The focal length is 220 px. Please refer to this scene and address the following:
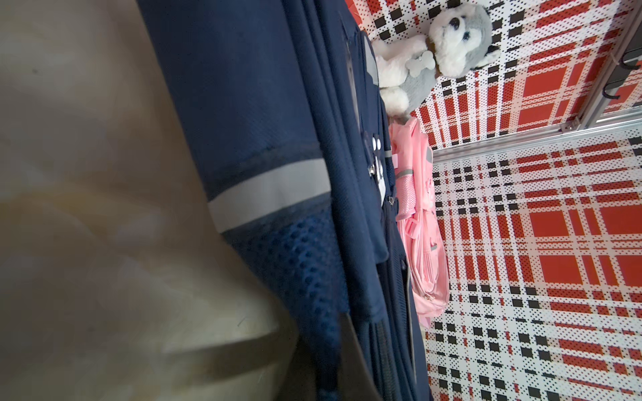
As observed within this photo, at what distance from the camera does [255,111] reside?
0.209 ft

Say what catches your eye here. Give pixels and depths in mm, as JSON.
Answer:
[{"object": "husky toy", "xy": [445, 45], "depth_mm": 403}]

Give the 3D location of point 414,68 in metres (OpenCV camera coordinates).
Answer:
(0.173, -0.233, 0.430)

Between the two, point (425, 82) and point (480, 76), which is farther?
point (480, 76)

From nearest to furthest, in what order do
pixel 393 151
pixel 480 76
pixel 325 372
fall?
pixel 325 372 → pixel 393 151 → pixel 480 76

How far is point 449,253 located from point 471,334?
220mm

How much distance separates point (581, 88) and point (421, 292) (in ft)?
2.038

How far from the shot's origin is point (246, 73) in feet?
0.206

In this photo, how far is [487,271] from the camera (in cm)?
67.3

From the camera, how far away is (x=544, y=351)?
1.846 ft

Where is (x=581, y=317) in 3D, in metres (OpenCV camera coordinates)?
(0.631, 0.274, 0.545)

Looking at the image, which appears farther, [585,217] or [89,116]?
[585,217]

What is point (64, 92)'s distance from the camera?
0.311 feet

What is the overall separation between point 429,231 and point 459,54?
0.364 metres

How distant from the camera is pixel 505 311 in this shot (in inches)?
24.57

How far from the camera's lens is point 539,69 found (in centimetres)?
52.2

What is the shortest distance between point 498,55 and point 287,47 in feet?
1.712

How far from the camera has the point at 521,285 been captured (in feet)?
2.042
